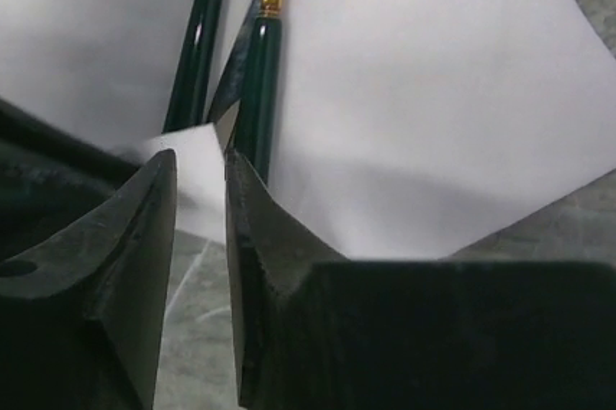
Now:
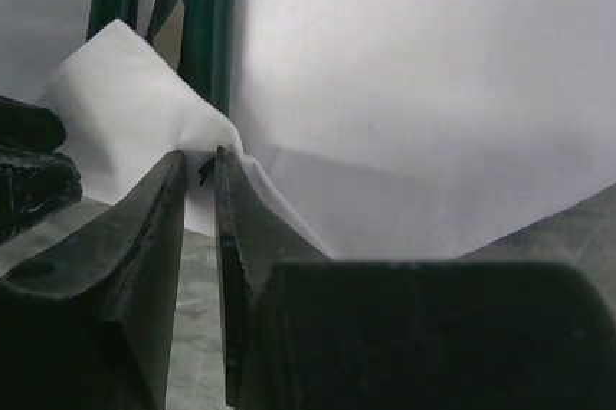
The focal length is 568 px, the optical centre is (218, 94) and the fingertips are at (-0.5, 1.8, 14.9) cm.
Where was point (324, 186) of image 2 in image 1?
[338, 215]
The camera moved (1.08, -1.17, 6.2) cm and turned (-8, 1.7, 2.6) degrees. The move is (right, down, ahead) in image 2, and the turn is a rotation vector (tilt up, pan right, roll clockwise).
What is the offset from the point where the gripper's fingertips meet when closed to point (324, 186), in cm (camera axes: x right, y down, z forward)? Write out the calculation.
In image 1: (338, 215)
Lens distortion: small
Without the rotation = (338, 215) rotated by (8, -1.7, -2.6) degrees = (322, 129)
Shift in y = 129 - 186 = -57 px
Pixels from centre = 129 - 94 = 35 px
Depth = (focal length * move down - pixels from centre * move ahead) / shift = (568 * (-1.17) - 35 * 6.2) / (-57) = (-664.56 - 217) / (-57) = -881.56 / (-57) = 15.5 cm
Right of the camera = (x - centre x) * depth / focal length = (324 - 218) * 15.5 / 568 = 2.9 cm
Down from the camera = (y - centre y) * depth / focal length = (186 - 94) * 15.5 / 568 = 2.5 cm
From the fingertips = (right, down, depth) - fingertips = (2.9, 2.5, 15.5) - (-0.5, 1.8, 14.9) = (3.4, 0.7, 0.6) cm
Between the fingers? maybe
